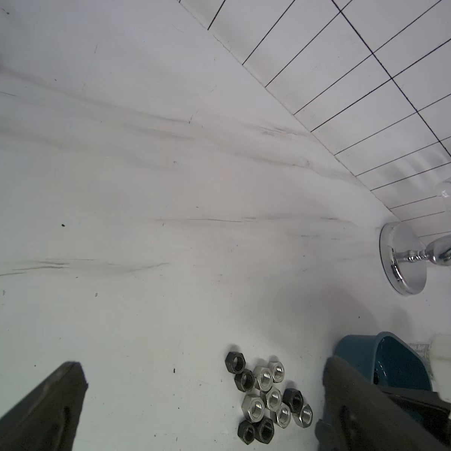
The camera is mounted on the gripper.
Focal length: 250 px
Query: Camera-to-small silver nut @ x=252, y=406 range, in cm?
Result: 30.4 centimetres
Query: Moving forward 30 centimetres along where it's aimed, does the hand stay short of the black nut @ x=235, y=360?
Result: no
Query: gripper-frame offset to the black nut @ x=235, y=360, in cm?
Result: right: 5.0 centimetres, down: 18.4 centimetres, forward: 14.0 centimetres
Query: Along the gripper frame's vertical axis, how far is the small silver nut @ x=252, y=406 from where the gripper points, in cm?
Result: down: 23.0 centimetres
